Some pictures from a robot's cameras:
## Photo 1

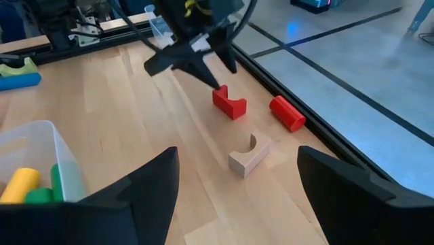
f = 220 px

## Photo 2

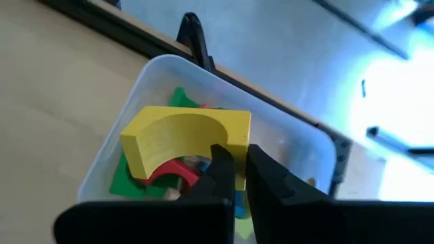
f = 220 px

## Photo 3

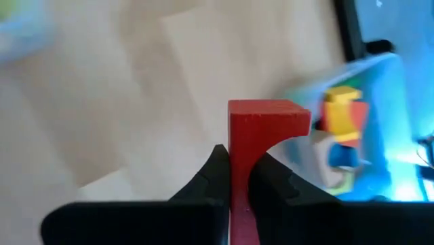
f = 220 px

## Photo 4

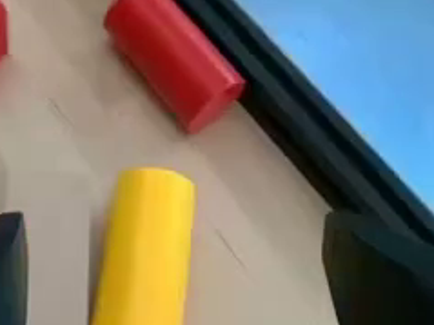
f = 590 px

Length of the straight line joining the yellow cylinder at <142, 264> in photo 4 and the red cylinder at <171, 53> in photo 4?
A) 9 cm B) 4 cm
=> A
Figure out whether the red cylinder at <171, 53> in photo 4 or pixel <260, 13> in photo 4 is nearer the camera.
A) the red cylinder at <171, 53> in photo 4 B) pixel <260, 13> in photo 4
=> A
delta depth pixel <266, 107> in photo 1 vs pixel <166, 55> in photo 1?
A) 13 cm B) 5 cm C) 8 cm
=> A
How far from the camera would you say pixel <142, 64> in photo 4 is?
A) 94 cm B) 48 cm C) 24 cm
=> C
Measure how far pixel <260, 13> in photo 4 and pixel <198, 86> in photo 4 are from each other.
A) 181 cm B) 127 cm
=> B
